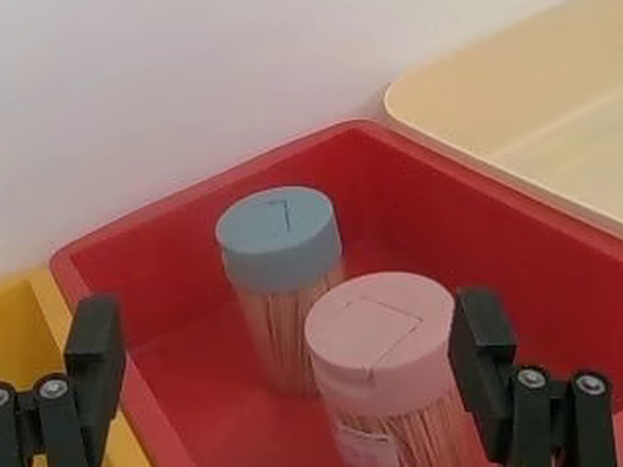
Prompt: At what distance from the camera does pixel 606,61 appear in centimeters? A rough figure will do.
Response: about 51 cm

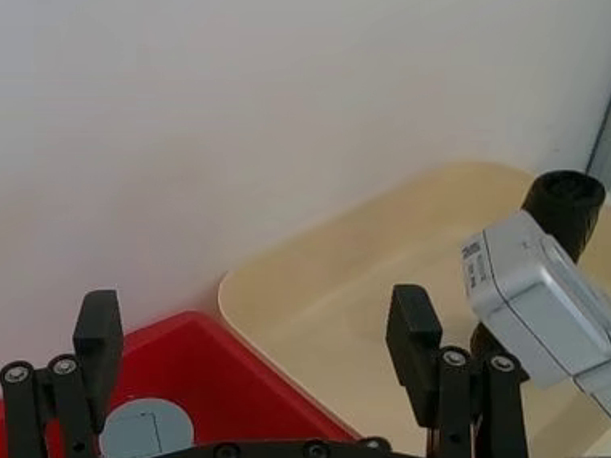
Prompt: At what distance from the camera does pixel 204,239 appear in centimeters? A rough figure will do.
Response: about 43 cm

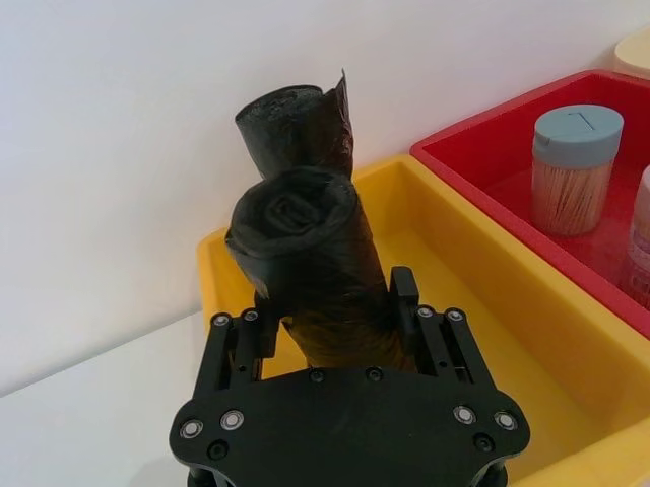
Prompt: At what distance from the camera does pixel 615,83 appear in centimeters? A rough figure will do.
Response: about 31 cm

